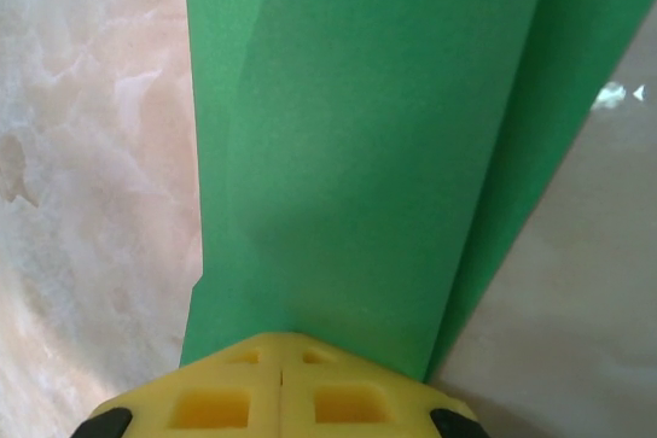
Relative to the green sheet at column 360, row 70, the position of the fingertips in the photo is lower.
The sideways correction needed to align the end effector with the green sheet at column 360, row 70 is 11 mm to the right.
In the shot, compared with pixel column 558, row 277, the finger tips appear lower.
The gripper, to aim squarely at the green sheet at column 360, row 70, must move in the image up.
